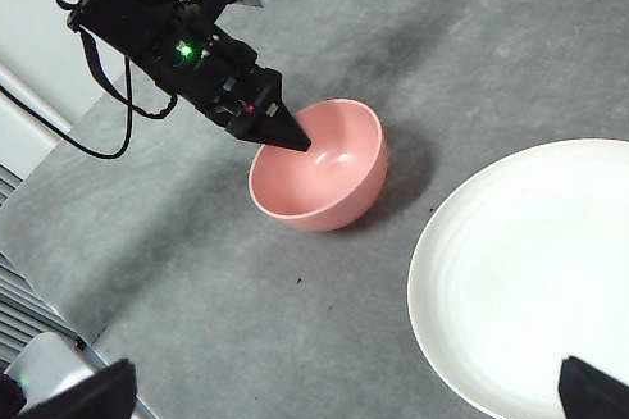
Query: Is the target, the bowl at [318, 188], left or right of where the fingers are?
Result: left
Query: Find: distance between gripper tips and the plate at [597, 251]. Give it in inches. Digits only.
Result: 11.6
Query: Tell me the along-axis distance from the gripper's tips to the bowl. Give it in inches. Digits only.
Result: 15.5
